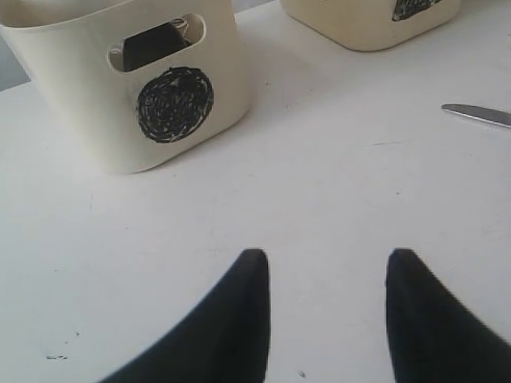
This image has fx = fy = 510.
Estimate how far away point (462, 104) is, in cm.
44.5
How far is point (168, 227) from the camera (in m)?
0.378
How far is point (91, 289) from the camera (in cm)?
34.1
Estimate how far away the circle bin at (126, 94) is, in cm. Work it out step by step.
Physical span ≈ 16.2 cm
Opposite edges: (33, 82), (234, 18)
Span in the image = sqrt((234 - 33)^2 + (82 - 18)^2) = 211 px
Distance = focal length * physical span / span in the image = 510 * 16.2 / 211 = 39.2 cm
